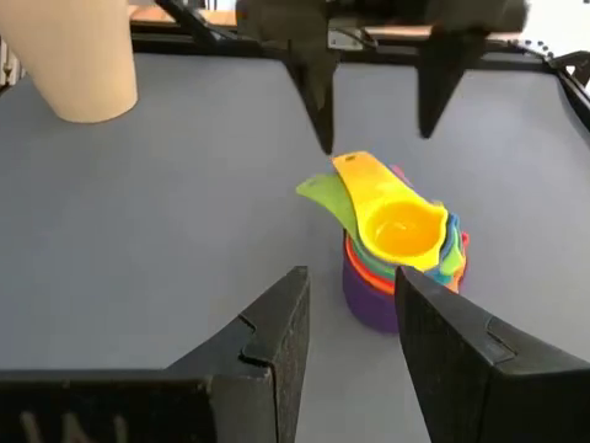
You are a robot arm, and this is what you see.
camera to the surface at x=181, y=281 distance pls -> I'd say 0.312 m.
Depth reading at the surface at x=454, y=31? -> 0.249 m, roughly.
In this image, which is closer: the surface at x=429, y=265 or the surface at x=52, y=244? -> The surface at x=429, y=265 is closest.
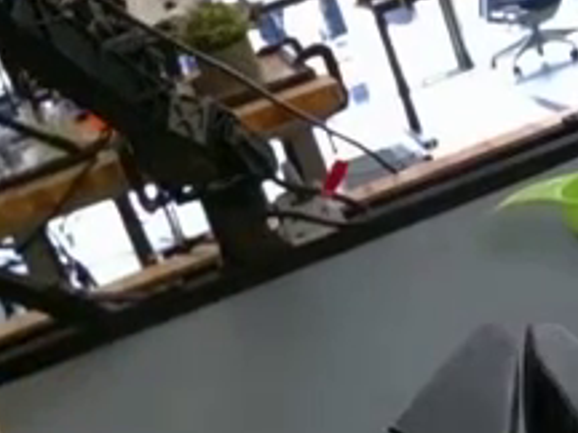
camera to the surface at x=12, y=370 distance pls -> I'd say 0.780 m.
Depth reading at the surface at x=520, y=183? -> 0.746 m, roughly.
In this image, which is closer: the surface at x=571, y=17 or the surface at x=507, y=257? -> The surface at x=507, y=257 is closest.
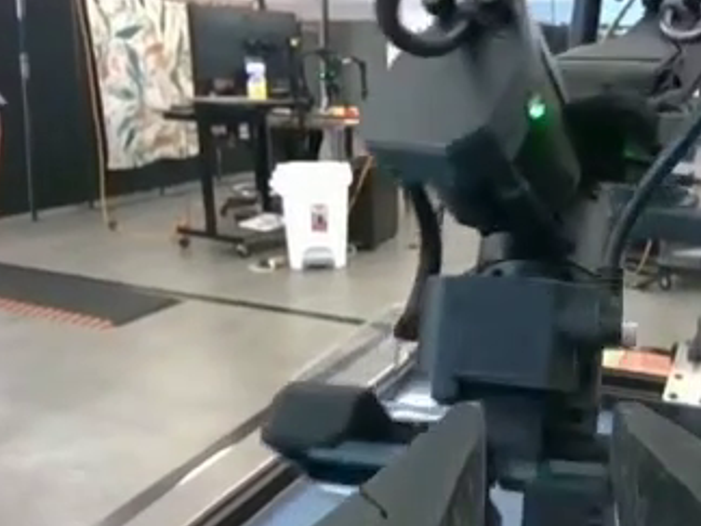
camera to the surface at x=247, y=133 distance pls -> I'd say 5.224 m.
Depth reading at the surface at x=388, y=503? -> 0.070 m, roughly.
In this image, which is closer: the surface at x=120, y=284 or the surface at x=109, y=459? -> The surface at x=109, y=459 is closest.
